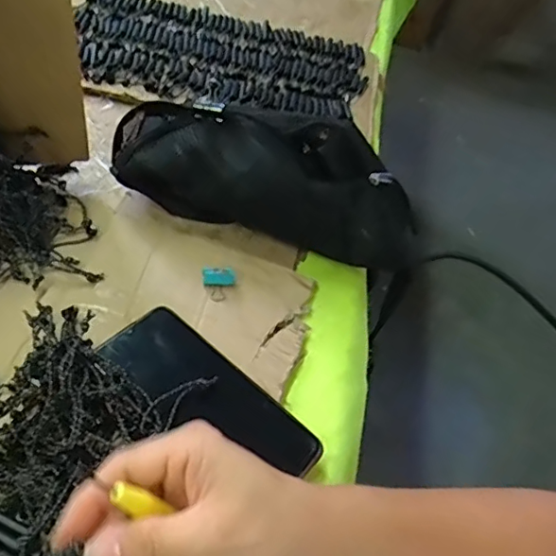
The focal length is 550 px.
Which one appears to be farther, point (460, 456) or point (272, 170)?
point (460, 456)

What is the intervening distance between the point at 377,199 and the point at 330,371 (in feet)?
0.496

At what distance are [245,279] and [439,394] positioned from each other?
1100mm

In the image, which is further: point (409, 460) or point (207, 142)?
point (409, 460)

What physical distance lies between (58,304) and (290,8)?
0.664 meters

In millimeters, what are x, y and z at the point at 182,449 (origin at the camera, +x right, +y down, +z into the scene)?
(-44, 78, 247)

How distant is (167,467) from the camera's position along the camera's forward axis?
0.246 meters

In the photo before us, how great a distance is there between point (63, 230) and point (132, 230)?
0.191 feet

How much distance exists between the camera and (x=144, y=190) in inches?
19.26

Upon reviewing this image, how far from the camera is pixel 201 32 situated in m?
0.743

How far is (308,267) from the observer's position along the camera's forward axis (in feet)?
1.657

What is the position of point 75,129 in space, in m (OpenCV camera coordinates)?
(-0.180, -0.132, 0.480)

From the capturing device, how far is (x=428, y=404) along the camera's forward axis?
1.443 metres

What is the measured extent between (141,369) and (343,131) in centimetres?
25.6

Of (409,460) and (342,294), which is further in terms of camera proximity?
(409,460)

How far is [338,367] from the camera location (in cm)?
44.6

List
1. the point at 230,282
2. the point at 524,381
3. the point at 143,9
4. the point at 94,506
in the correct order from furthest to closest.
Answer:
the point at 524,381, the point at 143,9, the point at 230,282, the point at 94,506

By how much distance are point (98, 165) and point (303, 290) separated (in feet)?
0.803

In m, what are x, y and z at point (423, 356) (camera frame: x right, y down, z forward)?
(0.368, 0.202, 1.443)

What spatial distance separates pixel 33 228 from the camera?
0.437m

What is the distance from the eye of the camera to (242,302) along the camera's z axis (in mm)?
456

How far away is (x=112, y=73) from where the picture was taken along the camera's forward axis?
629 millimetres

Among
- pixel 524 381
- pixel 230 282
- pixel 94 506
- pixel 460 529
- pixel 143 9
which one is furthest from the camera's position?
pixel 524 381
